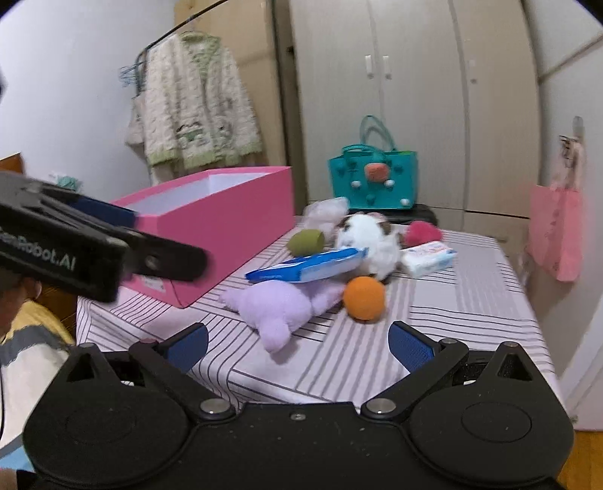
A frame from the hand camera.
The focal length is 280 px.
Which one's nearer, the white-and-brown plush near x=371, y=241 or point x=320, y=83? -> white-and-brown plush near x=371, y=241
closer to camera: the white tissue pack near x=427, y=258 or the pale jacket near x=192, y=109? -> white tissue pack
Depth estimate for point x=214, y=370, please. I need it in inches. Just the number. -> 8.4
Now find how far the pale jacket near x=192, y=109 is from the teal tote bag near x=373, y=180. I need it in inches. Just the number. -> 30.6
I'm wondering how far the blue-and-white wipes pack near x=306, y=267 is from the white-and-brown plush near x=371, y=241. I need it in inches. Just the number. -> 3.4
